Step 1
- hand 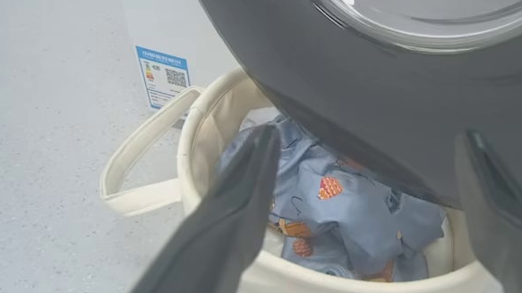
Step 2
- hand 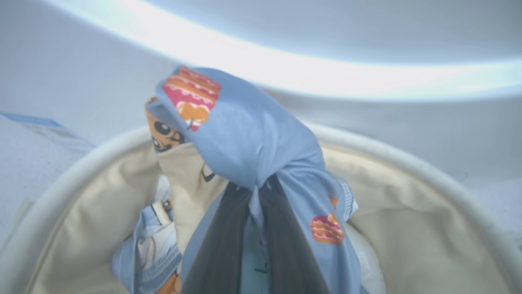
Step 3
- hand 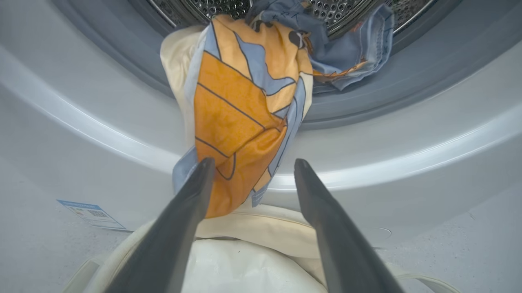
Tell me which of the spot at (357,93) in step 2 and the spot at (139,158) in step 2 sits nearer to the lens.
That would be the spot at (357,93) in step 2.
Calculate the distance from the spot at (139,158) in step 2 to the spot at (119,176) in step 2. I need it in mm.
Best guess: 20 mm.
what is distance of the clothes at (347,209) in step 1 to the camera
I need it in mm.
It's 367 mm away.
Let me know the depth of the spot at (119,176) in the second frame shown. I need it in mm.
Close to 160 mm.
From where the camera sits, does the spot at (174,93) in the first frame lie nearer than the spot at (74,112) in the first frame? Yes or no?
yes
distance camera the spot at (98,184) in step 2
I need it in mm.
Its depth is about 152 mm.
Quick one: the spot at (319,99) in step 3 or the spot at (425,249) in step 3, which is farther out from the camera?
I think the spot at (425,249) in step 3.
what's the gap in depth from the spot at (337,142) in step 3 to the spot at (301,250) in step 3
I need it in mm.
I'd say 76 mm.
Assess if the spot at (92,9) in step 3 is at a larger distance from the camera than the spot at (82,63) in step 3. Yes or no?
no
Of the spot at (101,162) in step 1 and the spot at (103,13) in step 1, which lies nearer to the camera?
The spot at (101,162) in step 1, it seems.
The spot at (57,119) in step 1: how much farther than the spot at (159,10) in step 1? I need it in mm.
Approximately 198 mm.
